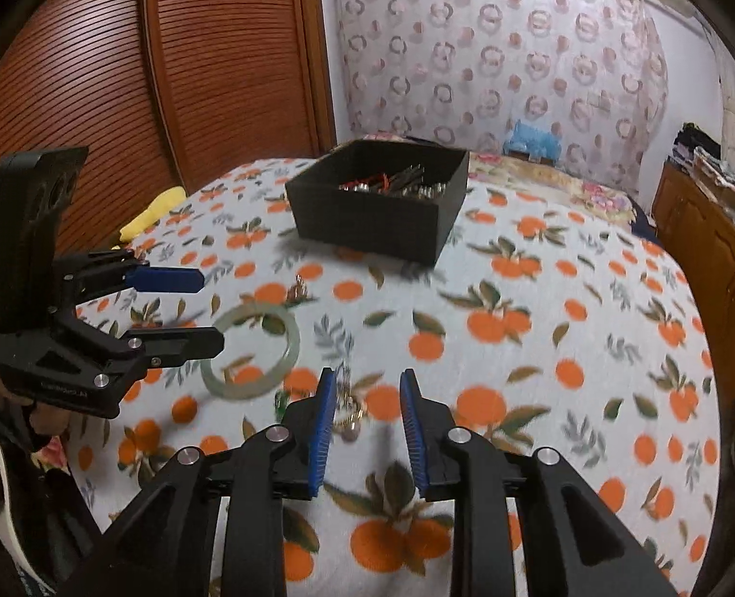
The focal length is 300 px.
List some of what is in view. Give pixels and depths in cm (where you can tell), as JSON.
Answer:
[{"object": "bangle", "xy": [251, 351]}, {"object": "yellow cloth", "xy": [151, 213], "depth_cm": 54.0}]

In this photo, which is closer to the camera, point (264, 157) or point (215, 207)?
point (215, 207)

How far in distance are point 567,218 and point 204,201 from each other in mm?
474

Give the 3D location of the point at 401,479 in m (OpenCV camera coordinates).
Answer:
(0.016, 0.086, 0.121)

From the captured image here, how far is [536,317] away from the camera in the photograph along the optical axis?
0.179m

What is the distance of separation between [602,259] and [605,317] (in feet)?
0.269

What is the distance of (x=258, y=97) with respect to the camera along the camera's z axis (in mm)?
896

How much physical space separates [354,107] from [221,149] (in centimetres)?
154.9

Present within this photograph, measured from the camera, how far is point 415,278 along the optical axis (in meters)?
0.215

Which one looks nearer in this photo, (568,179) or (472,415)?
(472,415)

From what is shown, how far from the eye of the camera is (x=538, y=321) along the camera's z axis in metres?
0.176

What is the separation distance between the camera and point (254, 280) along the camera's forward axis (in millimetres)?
231

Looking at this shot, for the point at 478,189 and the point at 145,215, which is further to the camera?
the point at 145,215

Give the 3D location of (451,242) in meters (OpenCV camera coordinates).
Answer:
(0.071, -0.048, 0.242)

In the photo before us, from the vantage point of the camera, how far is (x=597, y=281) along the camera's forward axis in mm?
195

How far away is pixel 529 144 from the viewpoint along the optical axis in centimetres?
151.5

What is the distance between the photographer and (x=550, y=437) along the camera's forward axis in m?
0.123

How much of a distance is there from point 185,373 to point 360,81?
235.7 cm
